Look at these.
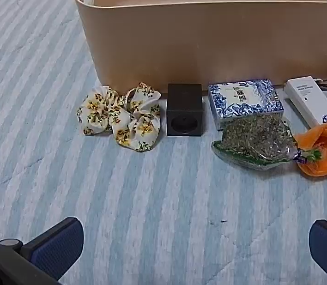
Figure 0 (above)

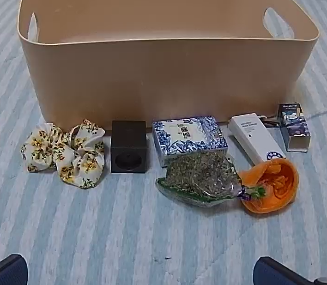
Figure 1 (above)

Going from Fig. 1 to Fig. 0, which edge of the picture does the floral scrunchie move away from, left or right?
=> left
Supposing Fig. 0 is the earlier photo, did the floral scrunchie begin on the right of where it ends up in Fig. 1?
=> yes
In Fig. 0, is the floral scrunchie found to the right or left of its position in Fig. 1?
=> right
